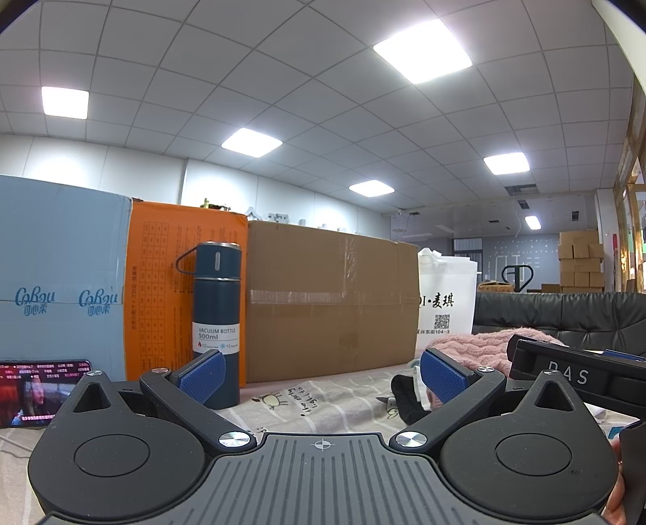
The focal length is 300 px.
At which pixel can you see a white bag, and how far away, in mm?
[444,303], 771 mm

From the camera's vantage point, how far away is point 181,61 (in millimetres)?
1755

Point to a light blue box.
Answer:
(61,283)

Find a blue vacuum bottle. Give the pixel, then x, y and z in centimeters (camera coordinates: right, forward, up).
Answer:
(216, 323), at (-13.6, 35.8, -5.9)

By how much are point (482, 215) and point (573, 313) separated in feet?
14.646

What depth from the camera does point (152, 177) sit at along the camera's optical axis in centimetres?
334.6

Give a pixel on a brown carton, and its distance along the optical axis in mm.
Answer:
(331, 299), 561 mm

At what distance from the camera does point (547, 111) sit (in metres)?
1.954

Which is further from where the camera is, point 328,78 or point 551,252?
point 551,252

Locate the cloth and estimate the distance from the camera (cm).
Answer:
(315, 400), 39.2 cm

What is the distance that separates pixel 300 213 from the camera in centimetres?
492.7

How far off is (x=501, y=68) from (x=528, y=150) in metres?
1.551

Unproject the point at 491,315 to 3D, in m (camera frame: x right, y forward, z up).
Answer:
(1.014, 1.626, -0.236)

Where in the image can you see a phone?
[36,396]

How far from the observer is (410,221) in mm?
5931

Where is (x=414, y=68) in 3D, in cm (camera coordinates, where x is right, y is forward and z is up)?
(68.5, 182.9, 159.6)

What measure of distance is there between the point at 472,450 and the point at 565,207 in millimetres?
5939

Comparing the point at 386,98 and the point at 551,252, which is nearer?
the point at 386,98

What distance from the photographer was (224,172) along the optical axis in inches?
158.99

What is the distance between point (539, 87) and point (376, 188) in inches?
130.48

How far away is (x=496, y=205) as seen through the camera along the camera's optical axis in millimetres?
4731

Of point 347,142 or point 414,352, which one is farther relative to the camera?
point 347,142

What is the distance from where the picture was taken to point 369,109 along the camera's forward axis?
8.500 ft
